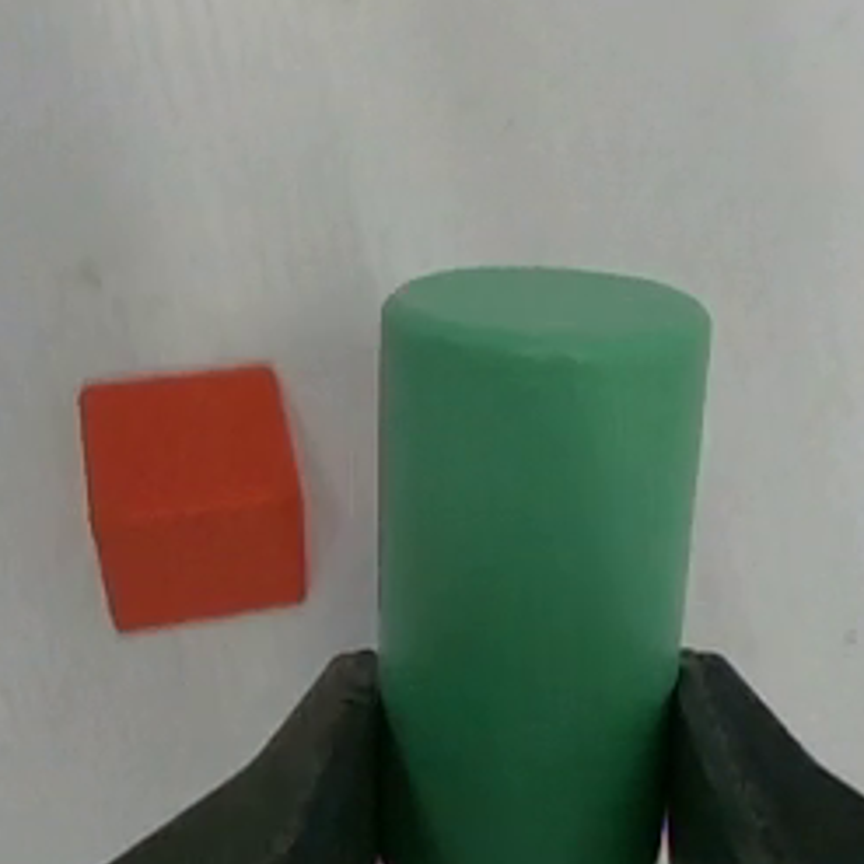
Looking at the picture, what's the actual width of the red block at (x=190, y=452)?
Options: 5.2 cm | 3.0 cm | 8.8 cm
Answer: 3.0 cm
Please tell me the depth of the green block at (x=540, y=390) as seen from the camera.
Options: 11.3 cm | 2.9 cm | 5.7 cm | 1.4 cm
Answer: 11.3 cm
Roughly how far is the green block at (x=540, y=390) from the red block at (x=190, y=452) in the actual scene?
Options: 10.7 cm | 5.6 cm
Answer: 10.7 cm
